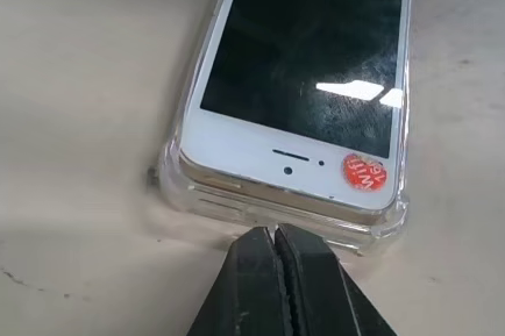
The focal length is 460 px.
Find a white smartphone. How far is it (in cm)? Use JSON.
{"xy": [294, 107], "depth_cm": 12.0}
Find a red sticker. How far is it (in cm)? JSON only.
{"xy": [364, 173], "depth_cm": 11.5}
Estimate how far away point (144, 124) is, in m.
0.115
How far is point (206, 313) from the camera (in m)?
0.073
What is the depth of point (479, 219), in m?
0.119
